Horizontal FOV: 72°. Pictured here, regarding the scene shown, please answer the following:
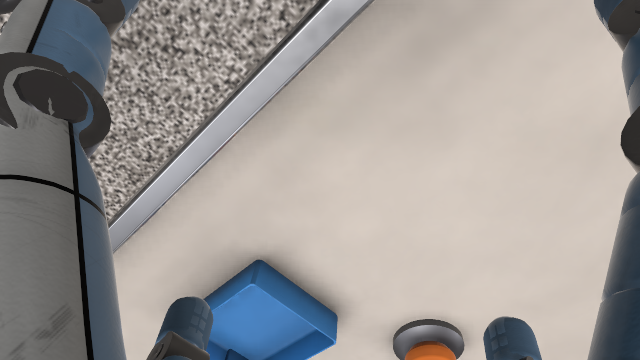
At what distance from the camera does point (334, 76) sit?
16.91 inches

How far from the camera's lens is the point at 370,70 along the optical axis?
42.3 centimetres

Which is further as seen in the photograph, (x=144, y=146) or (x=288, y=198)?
(x=144, y=146)

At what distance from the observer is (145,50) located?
4.229 feet

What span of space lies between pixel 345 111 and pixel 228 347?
0.43 m

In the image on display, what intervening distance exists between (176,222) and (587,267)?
506 mm

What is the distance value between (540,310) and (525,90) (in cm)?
32.2

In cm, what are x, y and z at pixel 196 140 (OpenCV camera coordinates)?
(-12.4, -4.0, 44.8)

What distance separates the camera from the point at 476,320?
61.0 cm

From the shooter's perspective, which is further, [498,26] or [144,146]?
[144,146]

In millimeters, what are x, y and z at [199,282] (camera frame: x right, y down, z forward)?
(-166, 141, 612)

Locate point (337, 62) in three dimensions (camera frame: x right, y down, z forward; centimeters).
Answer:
(1.7, -11.1, 42.2)

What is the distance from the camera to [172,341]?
150 mm

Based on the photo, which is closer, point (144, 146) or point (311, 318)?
point (311, 318)

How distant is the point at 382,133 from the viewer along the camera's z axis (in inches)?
18.11

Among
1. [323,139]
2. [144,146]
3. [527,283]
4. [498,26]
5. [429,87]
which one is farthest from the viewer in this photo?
[144,146]

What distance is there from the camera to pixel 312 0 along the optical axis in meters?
1.17

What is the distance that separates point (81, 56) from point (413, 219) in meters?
0.47

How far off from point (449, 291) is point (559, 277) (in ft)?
0.44

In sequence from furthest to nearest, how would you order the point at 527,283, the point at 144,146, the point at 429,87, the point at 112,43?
the point at 144,146, the point at 112,43, the point at 527,283, the point at 429,87

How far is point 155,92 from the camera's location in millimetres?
1362

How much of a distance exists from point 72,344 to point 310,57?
367 mm

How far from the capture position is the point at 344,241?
548mm
